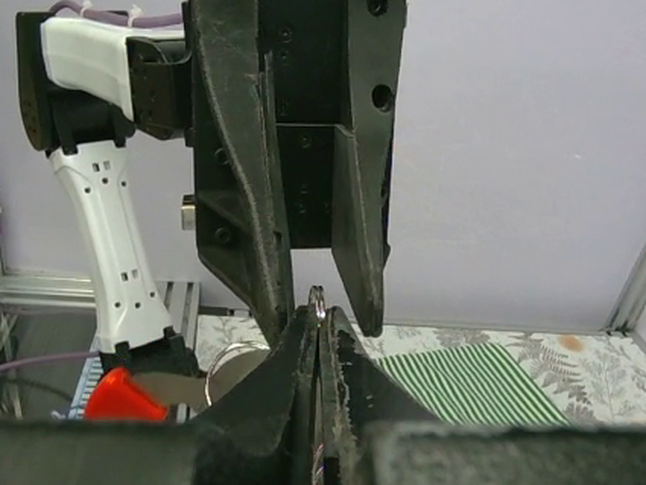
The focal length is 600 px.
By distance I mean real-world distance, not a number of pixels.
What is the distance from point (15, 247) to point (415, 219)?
58.5cm

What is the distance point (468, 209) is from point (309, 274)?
262 millimetres

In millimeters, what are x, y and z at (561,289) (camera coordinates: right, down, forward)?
(402, 79, 999)

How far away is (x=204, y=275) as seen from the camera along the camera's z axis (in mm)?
909

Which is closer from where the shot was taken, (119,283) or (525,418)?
(119,283)

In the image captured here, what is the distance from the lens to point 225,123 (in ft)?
0.607

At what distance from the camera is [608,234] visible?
3.121ft

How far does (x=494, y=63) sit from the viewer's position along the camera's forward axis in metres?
0.787

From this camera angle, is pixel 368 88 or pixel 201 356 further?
pixel 201 356

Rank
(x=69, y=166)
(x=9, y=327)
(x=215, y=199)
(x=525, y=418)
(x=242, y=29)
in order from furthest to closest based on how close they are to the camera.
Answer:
(x=9, y=327) → (x=525, y=418) → (x=69, y=166) → (x=215, y=199) → (x=242, y=29)

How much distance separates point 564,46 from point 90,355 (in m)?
0.733

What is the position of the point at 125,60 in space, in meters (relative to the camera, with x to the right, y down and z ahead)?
(-0.123, -0.114, 0.370)

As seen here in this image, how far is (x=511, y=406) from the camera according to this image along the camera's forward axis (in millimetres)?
771

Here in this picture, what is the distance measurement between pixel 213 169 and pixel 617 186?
0.852 meters

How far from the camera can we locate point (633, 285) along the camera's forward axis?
100.0 cm

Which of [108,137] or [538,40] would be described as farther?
[538,40]

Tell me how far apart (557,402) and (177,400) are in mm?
524

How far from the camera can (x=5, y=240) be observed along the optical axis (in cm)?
84.5

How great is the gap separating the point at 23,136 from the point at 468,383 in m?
0.674

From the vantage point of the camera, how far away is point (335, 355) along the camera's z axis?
0.110 m

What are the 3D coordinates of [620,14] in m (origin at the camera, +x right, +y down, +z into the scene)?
(0.390, -0.299, 0.771)

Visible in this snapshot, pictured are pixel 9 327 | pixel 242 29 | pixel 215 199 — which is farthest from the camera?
pixel 9 327

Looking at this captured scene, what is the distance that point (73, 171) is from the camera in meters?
0.531
